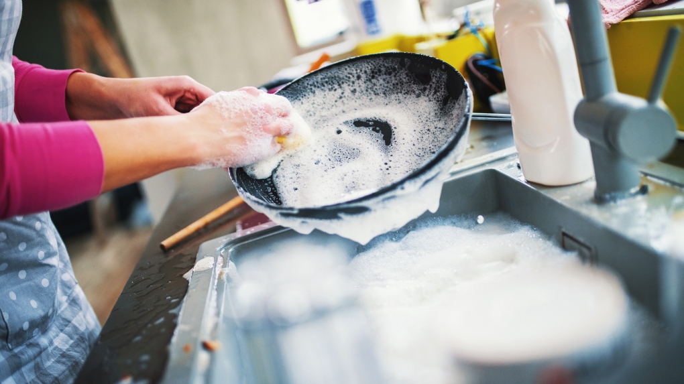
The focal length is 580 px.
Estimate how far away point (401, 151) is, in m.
0.59
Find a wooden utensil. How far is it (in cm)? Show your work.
Pixel: (202, 222)
Edges: (161, 247), (241, 199)
Apparent size = sqrt((241 - 161)^2 + (247 - 199)^2) = 93 px
Physical size: about 12.5 cm
Depth = focal length * physical size / apparent size = 580 * 12.5 / 93 = 78.0 cm
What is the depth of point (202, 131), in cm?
51.3
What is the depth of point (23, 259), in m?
0.65
